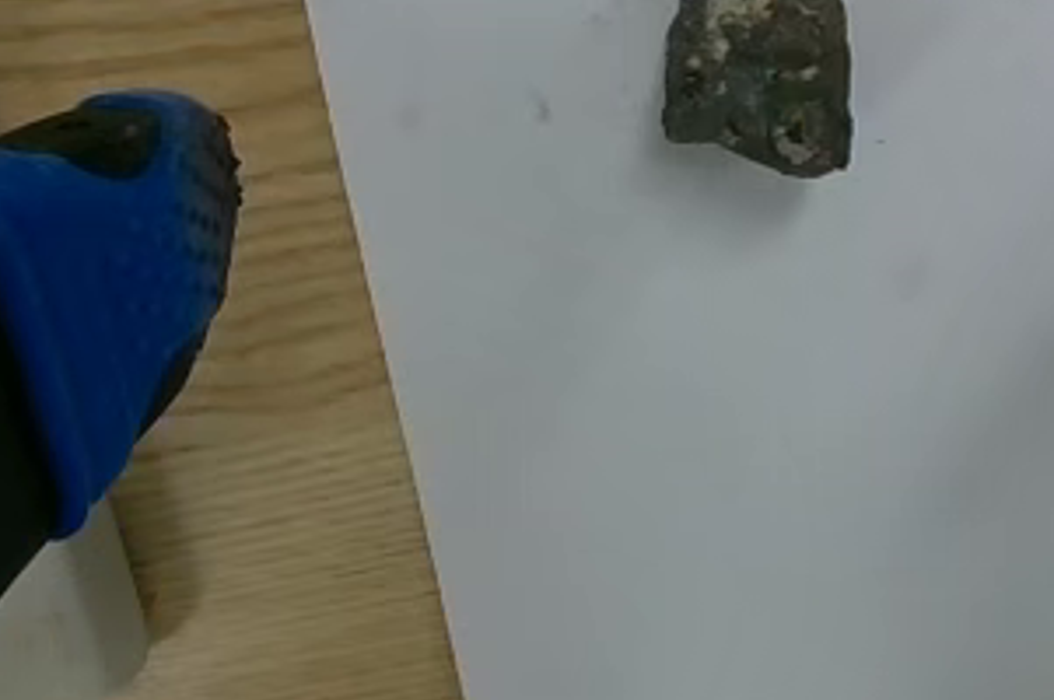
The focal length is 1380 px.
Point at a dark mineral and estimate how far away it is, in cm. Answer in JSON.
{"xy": [754, 47], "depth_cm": 16.0}
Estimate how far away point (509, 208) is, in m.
0.175
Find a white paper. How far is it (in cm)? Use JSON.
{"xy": [957, 593], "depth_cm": 18.2}
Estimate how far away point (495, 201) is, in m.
0.175
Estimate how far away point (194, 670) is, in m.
0.184
